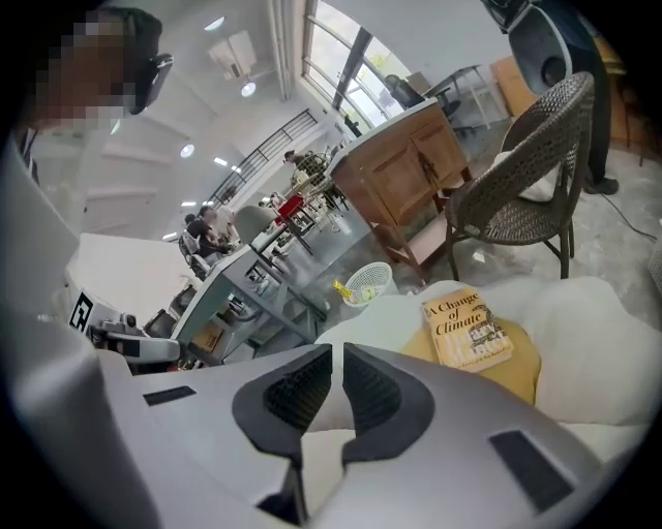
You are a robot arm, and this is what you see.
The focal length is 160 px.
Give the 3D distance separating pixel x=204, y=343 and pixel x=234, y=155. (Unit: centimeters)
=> About 668.7 centimeters
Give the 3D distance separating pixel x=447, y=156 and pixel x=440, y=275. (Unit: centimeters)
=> About 62.7 centimeters
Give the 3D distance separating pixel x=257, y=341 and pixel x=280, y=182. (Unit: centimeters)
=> About 623.2 centimeters
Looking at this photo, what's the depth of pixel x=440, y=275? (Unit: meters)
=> About 0.791 meters
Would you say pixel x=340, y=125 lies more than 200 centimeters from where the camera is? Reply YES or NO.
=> YES
